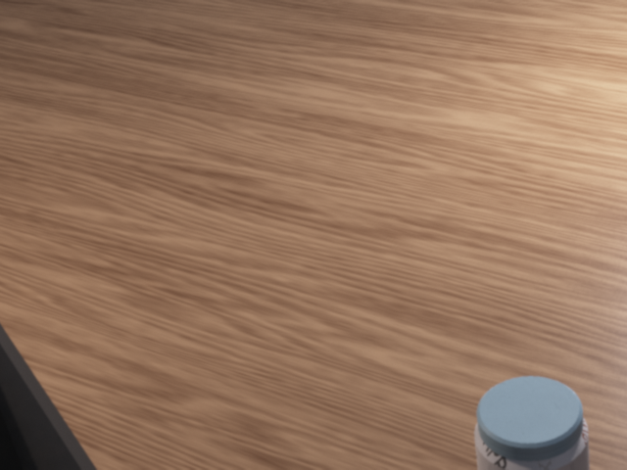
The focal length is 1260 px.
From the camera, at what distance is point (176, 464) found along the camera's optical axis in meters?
0.987

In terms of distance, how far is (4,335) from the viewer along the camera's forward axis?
784 millimetres

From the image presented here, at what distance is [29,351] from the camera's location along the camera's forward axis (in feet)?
3.734

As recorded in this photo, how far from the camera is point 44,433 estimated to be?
0.760 m

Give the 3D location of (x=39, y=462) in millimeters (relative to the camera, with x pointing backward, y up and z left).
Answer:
(-859, -154, 185)

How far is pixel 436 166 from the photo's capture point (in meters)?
1.296

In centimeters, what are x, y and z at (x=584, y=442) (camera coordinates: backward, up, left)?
(-77.0, -12.7, -16.5)

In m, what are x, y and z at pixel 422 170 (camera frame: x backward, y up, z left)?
(-1.293, 0.066, -0.112)

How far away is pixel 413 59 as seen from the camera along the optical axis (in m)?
1.506

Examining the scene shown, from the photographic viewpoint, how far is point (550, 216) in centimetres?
119.1

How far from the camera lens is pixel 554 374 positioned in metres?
1.007

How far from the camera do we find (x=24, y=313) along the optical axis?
46.75 inches

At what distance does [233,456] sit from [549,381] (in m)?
0.296
